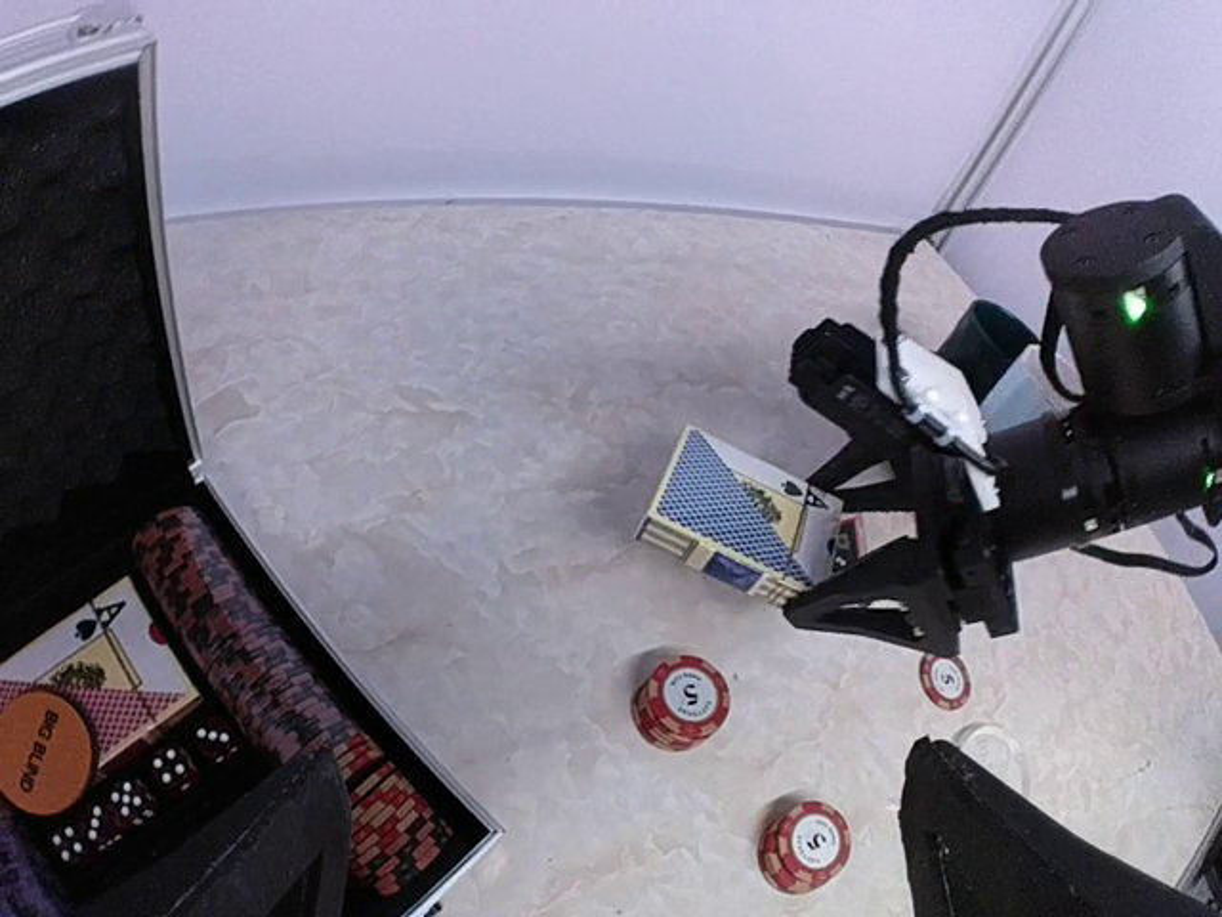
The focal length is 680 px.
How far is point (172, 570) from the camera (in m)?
0.228
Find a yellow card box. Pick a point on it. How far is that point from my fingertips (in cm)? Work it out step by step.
Where the fingertips would meet: pixel (621, 794), depth: about 9.4 cm
Yellow card box: pixel (739, 520), depth: about 30.3 cm
Ahead = object depth - fingertip depth = 30.3 - 9.4 = 20.9 cm
Right of the fingertips: about 5.6 cm
Down from the fingertips: about -2.3 cm
Distance = sqrt(ahead^2 + right^2 + down^2) = sqrt(20.9^2 + 5.6^2 + (-2.3)^2) = 21.8 cm
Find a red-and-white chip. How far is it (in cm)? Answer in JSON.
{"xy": [944, 677], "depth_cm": 35.8}
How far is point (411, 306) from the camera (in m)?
0.418
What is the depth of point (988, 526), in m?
0.228
